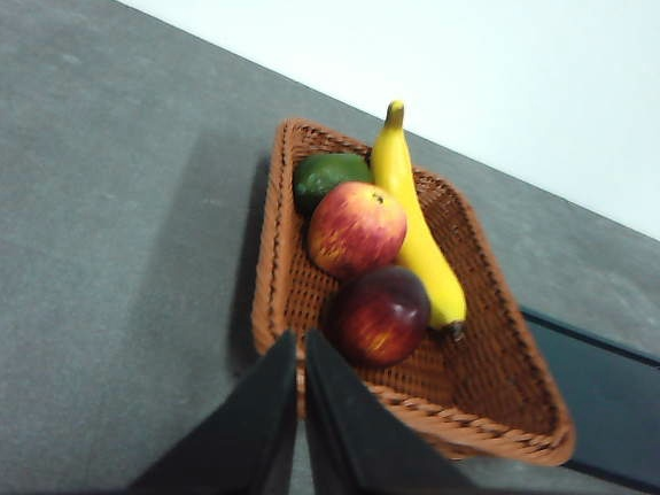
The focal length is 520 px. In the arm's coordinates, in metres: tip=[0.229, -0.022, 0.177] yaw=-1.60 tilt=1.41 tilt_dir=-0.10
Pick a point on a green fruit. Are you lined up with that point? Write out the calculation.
Green fruit: pixel (328, 176)
Spot straight below the gripper: below the picture
Offset right in the picture ≈ 0.058 m
Offset up in the picture ≈ 0.289 m
Picture right, in the arm's axes = (cos(yaw), sin(yaw)) = (cos(-1.60), sin(-1.60)) = (-0.029, -1.000)
Picture up, in the arm's axes = (-sin(yaw), cos(yaw)) = (1.000, -0.029)
Move = offset right * picture right + offset up * picture up = 0.058 * (-0.029, -1.000) + 0.289 * (1.000, -0.029) = (0.287, -0.066) m
Goal = tip + move = (0.229, -0.022) + (0.287, -0.066) = (0.516, -0.088) m
Length of the move = sqrt(0.287^2 + (-0.066)^2) = 0.294 m
Lined up (within 0.02 m)? 0.294 >= 0.02, so no
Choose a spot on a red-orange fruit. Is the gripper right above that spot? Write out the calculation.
Red-orange fruit: pixel (355, 227)
Spot straight below the gripper: below the picture
Offset right in the picture ≈ 0.074 m
Offset up in the picture ≈ 0.217 m
Picture right, in the arm's axes = (cos(yaw), sin(yaw)) = (cos(-1.60), sin(-1.60)) = (-0.029, -1.000)
Picture up, in the arm's axes = (-sin(yaw), cos(yaw)) = (1.000, -0.029)
Move = offset right * picture right + offset up * picture up = 0.074 * (-0.029, -1.000) + 0.217 * (1.000, -0.029) = (0.215, -0.080) m
Goal = tip + move = (0.229, -0.022) + (0.215, -0.080) = (0.444, -0.102) m
Length of the move = sqrt(0.215^2 + (-0.080)^2) = 0.229 m
Lined up (within 0.02 m)? 0.229 >= 0.02, so no
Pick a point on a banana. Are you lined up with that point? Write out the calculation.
Banana: pixel (414, 225)
Spot straight below the gripper: below the picture
Offset right in the picture ≈ 0.137 m
Offset up in the picture ≈ 0.273 m
Picture right, in the arm's axes = (cos(yaw), sin(yaw)) = (cos(-1.60), sin(-1.60)) = (-0.029, -1.000)
Picture up, in the arm's axes = (-sin(yaw), cos(yaw)) = (1.000, -0.029)
Move = offset right * picture right + offset up * picture up = 0.137 * (-0.029, -1.000) + 0.273 * (1.000, -0.029) = (0.269, -0.145) m
Goal = tip + move = (0.229, -0.022) + (0.269, -0.145) = (0.498, -0.167) m
Length of the move = sqrt(0.269^2 + (-0.145)^2) = 0.306 m
Lined up (within 0.02 m)? 0.306 >= 0.02, so no
